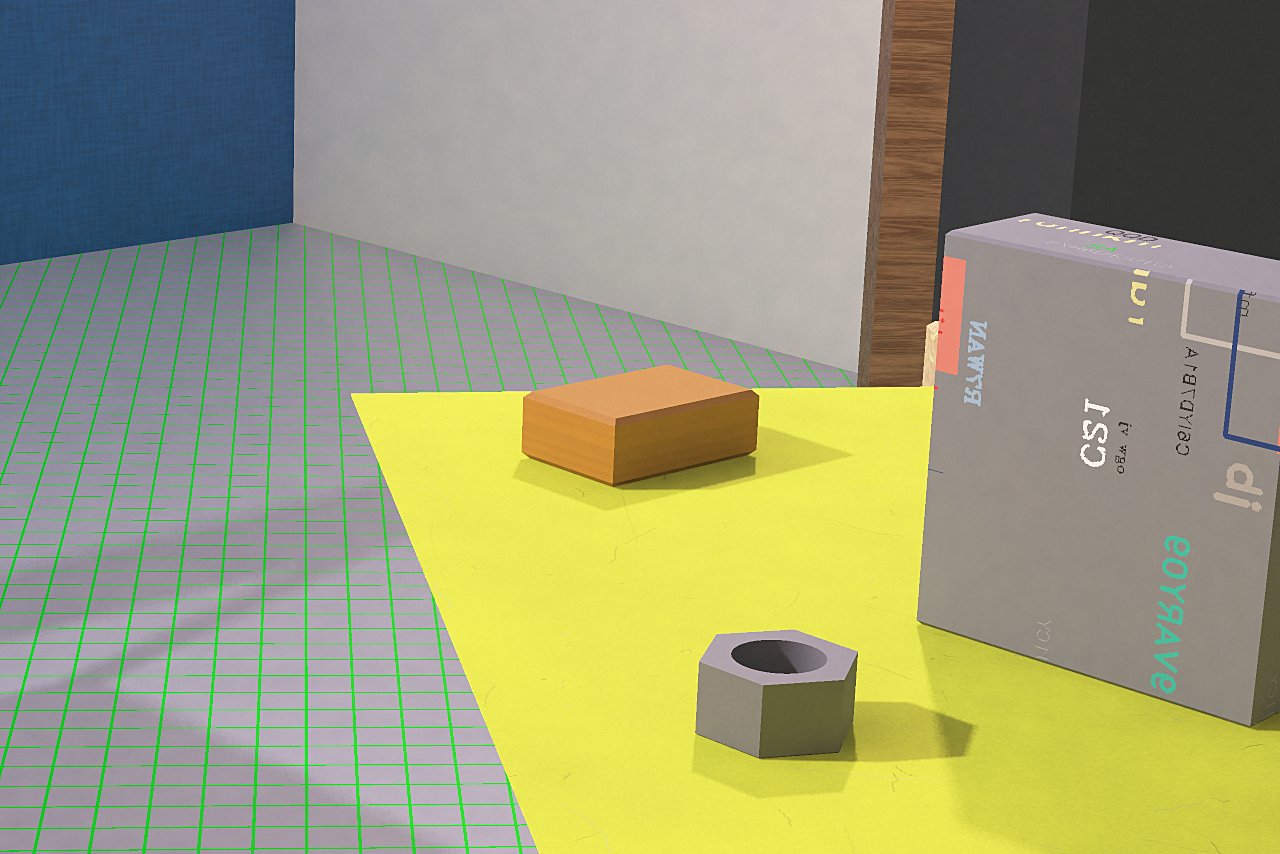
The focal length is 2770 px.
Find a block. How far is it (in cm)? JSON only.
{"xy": [639, 424], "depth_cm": 62.5}
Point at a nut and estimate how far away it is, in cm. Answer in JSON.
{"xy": [776, 693], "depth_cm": 47.3}
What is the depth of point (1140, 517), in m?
0.506
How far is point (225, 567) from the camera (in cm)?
299.4
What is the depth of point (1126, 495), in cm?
50.8
